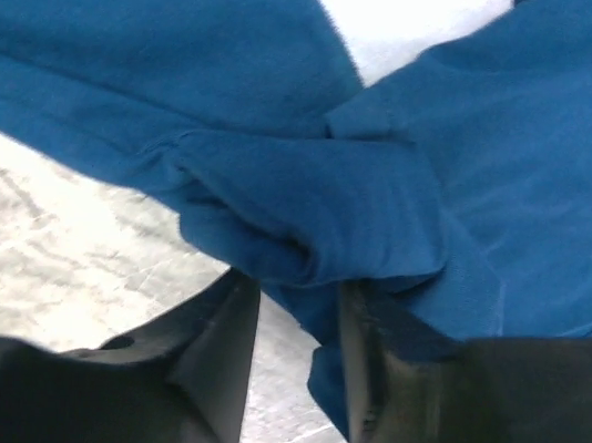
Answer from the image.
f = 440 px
i need the depth for the point at [182, 59]
A rough figure will do.
Answer:
Depth: 0.13 metres.
Determine the distance from the point at [441, 136] to the point at [344, 107]. A rough figure will do.
Answer:
About 0.04 metres, straight-line.
Find the depth of the point at [486, 148]. A rough figure will do.
Answer:
It's about 0.15 metres away.
From where this photo was taken, how far away is the point at [162, 110]? A rough figure will do.
Answer:
It's roughly 0.13 metres from the lens.
Is the point at [424, 47] out past 0.3 metres from the camera?
Answer:
nope
What depth would a depth sensor at the camera report for the point at [344, 107]? A rough figure will do.
Answer:
0.13 metres from the camera.
What's the depth to the point at [441, 136]? A rough figure will do.
Answer:
It's roughly 0.14 metres from the lens.
Quick one: depth of the point at [509, 173]? A rough figure will do.
Answer:
The point at [509, 173] sits about 0.16 metres away.
